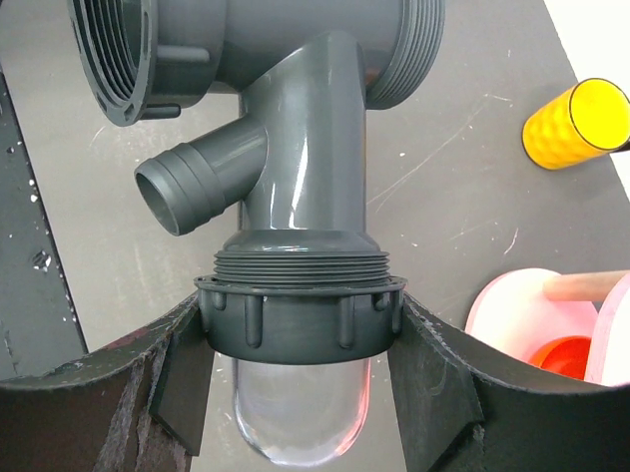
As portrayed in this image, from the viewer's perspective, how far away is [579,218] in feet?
1.718

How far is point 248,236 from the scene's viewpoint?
115 millimetres

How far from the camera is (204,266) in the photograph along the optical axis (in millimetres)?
424

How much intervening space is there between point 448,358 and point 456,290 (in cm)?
41.9

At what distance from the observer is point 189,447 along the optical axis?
10.6 centimetres

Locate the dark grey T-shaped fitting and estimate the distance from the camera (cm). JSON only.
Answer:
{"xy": [306, 148], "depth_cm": 11.5}

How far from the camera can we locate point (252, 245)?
11.1 cm

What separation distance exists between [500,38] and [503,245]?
295mm

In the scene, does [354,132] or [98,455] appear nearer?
[98,455]

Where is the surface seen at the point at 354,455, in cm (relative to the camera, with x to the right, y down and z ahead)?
(4.4, 24.0, 42.2)

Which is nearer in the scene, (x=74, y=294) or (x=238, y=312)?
(x=238, y=312)

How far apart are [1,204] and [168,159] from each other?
0.403 metres

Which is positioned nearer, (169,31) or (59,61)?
(169,31)

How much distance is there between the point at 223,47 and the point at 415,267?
1.314ft

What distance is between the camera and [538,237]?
0.507 meters

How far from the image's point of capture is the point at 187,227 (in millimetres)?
107

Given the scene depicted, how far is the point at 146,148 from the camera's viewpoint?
0.432 metres

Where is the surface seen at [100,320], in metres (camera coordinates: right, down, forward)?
(-0.220, 0.087, 0.397)
